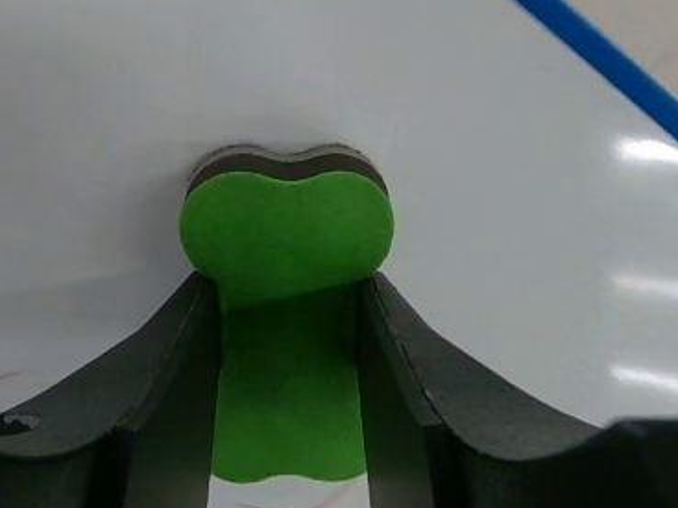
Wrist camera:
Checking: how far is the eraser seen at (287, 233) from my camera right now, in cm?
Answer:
13.4 centimeters.
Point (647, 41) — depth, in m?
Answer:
0.361 meters.
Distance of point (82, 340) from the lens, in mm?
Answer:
164 millimeters.
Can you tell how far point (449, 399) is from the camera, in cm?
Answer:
8.6 centimeters.
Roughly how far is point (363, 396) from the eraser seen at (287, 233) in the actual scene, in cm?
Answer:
3.6 centimeters.
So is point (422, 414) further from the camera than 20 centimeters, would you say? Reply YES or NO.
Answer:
NO.
